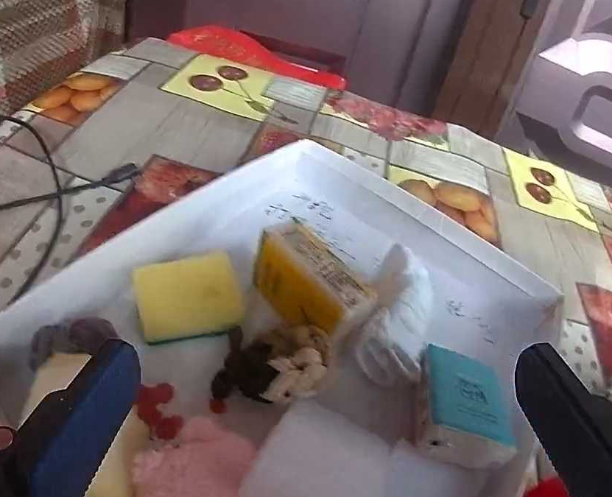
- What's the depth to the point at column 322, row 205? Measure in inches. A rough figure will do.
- 15 in
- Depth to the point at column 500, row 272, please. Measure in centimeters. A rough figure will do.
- 33 cm
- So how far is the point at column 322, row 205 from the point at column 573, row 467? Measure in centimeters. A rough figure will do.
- 32 cm
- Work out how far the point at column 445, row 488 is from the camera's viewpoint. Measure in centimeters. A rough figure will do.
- 20 cm
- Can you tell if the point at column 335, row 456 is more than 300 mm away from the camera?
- No
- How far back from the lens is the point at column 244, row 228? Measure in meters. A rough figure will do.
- 0.33 m
